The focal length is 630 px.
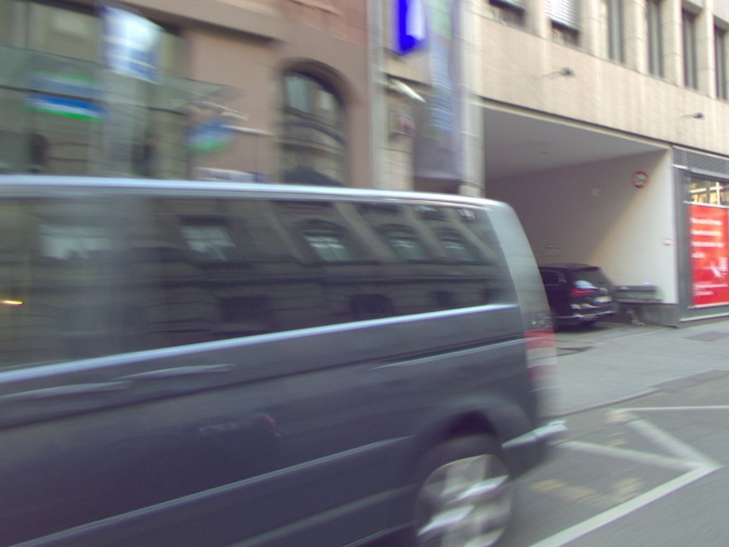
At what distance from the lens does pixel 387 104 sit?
9.25 meters

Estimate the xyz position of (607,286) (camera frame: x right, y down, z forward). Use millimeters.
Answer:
(5337, 290, 13606)

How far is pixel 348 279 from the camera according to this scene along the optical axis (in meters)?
2.94

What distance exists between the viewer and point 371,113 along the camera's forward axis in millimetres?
8958

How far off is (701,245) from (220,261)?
579 inches

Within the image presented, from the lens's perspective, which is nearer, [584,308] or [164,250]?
[164,250]

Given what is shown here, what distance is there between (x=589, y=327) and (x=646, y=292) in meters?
1.60

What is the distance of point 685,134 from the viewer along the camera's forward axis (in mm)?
14101

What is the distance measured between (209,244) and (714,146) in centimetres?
1573

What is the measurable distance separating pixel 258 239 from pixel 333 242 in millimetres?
381

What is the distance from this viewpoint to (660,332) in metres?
13.2

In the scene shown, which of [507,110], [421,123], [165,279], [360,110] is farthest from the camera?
[507,110]

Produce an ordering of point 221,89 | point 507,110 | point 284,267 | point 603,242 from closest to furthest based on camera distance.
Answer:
1. point 284,267
2. point 221,89
3. point 507,110
4. point 603,242

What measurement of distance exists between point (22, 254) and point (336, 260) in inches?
47.4

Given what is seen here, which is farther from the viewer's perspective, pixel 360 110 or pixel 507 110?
pixel 507 110

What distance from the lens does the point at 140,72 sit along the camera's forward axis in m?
4.67

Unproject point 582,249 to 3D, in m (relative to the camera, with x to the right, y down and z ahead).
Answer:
(5.67, -0.61, 16.09)

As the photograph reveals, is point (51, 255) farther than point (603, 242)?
No

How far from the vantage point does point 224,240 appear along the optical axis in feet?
8.84

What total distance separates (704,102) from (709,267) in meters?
3.89

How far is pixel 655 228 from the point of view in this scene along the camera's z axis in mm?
14387

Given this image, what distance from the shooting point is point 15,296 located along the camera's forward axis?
2160mm

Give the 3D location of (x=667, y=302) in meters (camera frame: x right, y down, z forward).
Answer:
(7.01, 0.66, 14.24)
